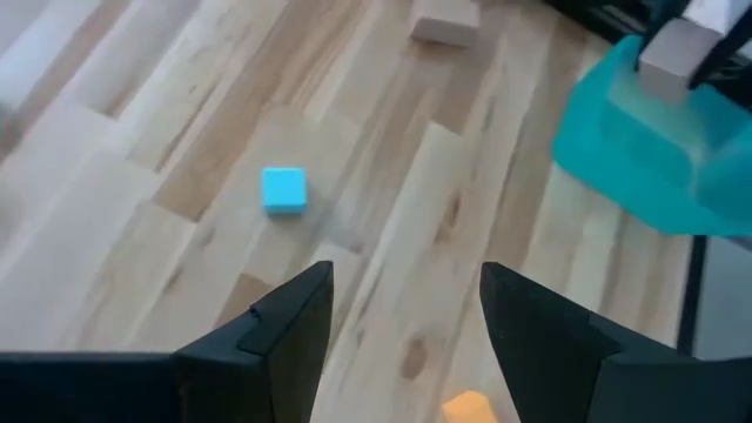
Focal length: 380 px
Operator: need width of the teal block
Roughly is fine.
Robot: ~3 cm
